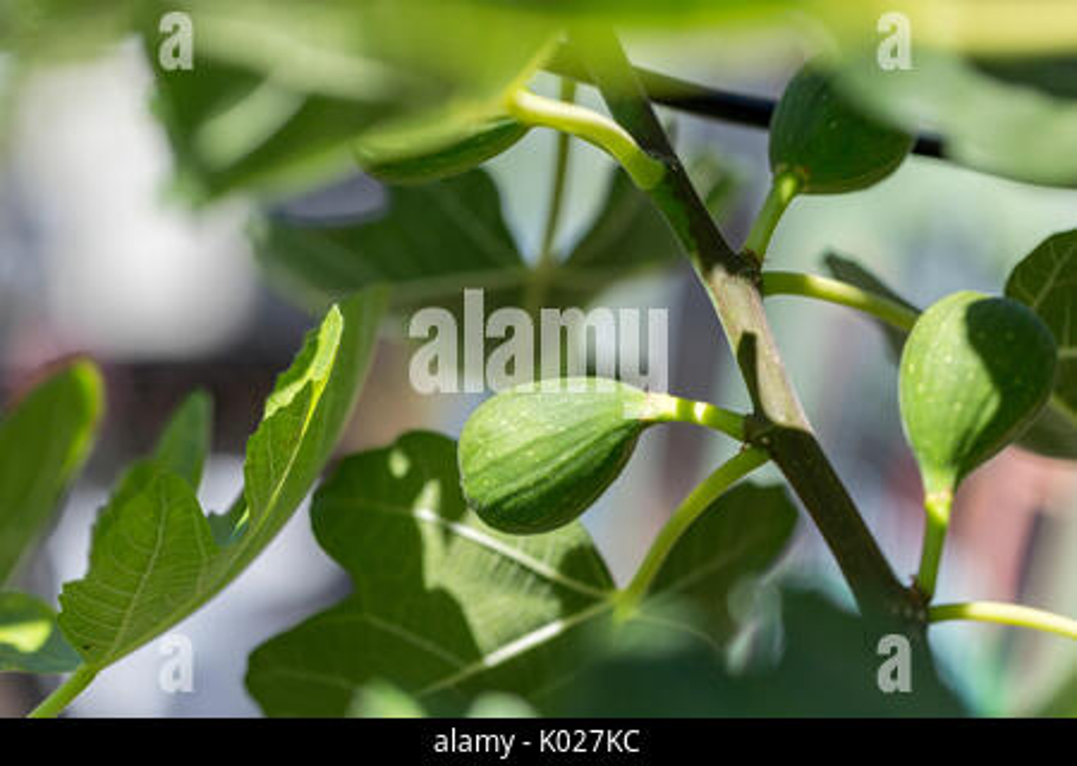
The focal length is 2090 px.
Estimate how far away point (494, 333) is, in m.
0.51
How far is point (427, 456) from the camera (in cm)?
43.4
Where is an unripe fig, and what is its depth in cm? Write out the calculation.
Pixel: (551, 448)
Opposite edges: (465, 494), (668, 396)
Apparent size = sqrt((668 - 465)^2 + (494 - 396)^2) = 225 px
Physical size ≈ 4.0 cm
Distance = focal length * physical size / apparent size = 2090 * 4.0 / 225 = 37.2 cm
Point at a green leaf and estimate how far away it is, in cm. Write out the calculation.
Pixel: (472, 587)
Opposite edges: (252, 654), (783, 544)
Apparent size = sqrt((783 - 252)^2 + (654 - 544)^2) = 542 px
Physical size ≈ 11.2 cm
Distance = focal length * physical size / apparent size = 2090 * 11.2 / 542 = 43.2 cm
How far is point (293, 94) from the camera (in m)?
0.26
